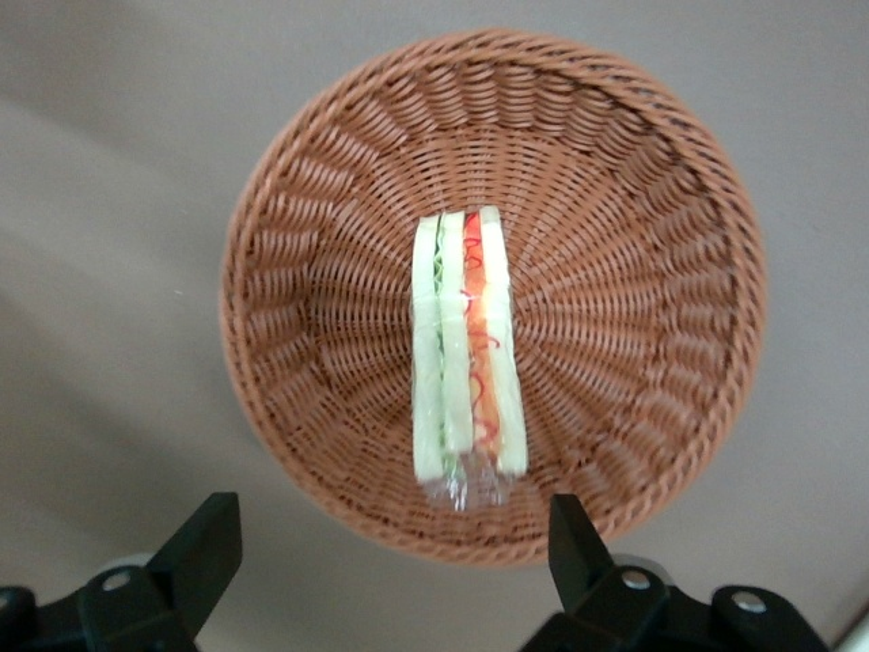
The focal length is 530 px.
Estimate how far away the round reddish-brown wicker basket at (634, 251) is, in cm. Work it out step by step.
Real size: about 28.9 cm
Opposite edges: (224, 268), (761, 327)
Size in pixels = sqrt((761 - 224)^2 + (327 - 268)^2) = 540 px
Distance from the camera = focal length * real size / size in pixels = 530 * 28.9 / 540 = 28.4 cm
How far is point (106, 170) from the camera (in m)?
0.333
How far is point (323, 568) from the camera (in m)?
0.386
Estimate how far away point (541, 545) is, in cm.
30.9
